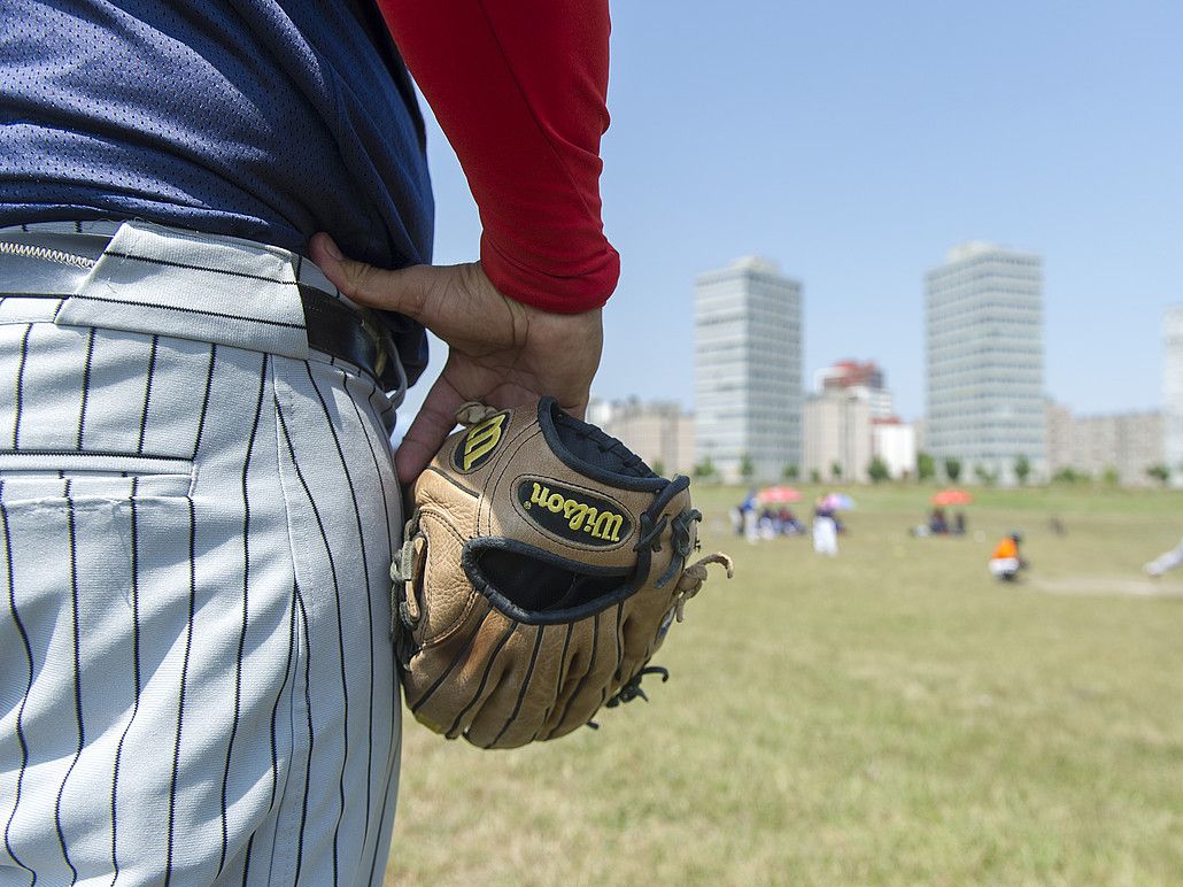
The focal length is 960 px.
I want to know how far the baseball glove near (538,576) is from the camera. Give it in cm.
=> 59.5
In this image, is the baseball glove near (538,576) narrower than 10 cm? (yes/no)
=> no
